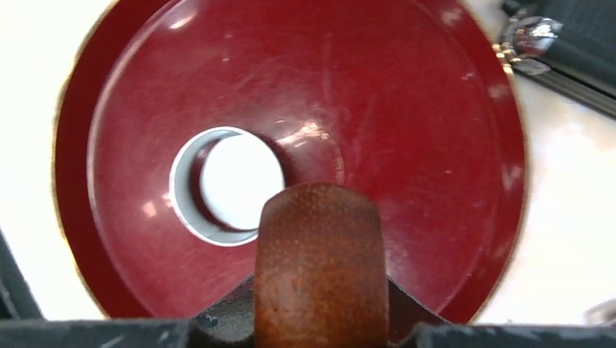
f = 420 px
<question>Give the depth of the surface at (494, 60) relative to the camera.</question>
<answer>249 millimeters</answer>
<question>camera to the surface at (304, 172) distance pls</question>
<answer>281 millimeters</answer>
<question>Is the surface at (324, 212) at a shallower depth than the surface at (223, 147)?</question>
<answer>Yep</answer>
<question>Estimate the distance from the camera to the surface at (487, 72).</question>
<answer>258 millimeters</answer>
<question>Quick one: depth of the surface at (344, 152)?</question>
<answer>278 millimeters</answer>
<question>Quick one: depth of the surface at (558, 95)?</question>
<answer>267 millimeters</answer>
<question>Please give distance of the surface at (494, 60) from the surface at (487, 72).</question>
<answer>10 millimeters</answer>
